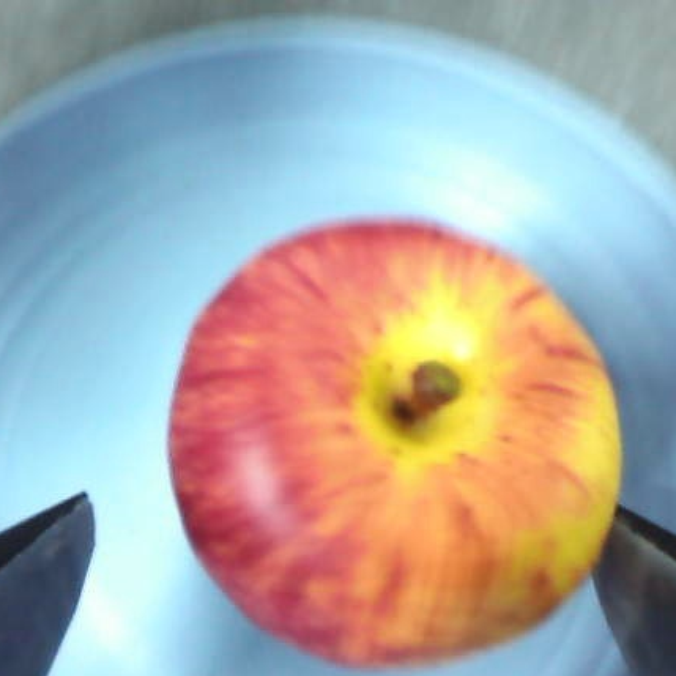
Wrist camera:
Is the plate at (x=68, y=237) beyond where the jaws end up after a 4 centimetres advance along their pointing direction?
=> Yep.
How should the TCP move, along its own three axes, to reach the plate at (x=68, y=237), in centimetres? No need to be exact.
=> Left 7 centimetres, up 4 centimetres, forward 7 centimetres.
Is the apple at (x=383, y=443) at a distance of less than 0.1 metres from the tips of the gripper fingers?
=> Yep.
